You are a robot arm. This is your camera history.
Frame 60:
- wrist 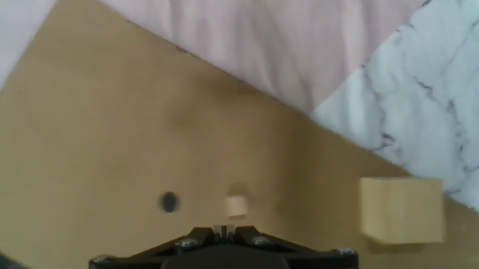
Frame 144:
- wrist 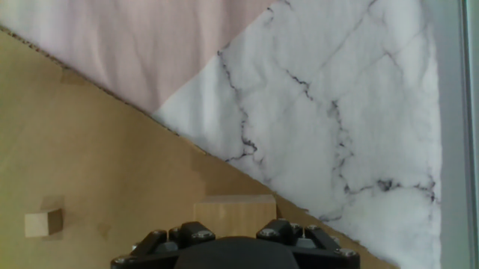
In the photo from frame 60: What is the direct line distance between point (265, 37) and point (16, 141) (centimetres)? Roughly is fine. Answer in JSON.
{"result_cm": 30}
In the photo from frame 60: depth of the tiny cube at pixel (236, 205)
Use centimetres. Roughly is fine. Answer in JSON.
{"result_cm": 40}
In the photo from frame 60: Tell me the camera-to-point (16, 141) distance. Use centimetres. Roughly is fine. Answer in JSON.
{"result_cm": 41}
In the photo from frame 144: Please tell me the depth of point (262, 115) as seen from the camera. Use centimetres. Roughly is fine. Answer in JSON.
{"result_cm": 31}
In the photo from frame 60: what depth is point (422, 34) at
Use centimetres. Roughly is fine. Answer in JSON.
{"result_cm": 45}
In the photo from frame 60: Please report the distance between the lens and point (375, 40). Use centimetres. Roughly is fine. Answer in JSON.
{"result_cm": 45}
